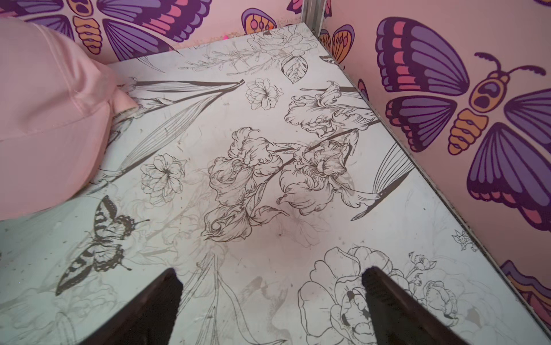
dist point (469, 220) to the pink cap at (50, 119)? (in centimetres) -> 48 centimetres
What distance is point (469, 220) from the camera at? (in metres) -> 0.23 metres
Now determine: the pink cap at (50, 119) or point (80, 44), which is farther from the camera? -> Point (80, 44)
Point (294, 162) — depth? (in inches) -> 10 inches
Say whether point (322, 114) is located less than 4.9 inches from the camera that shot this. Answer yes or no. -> No
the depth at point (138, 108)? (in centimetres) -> 29 centimetres
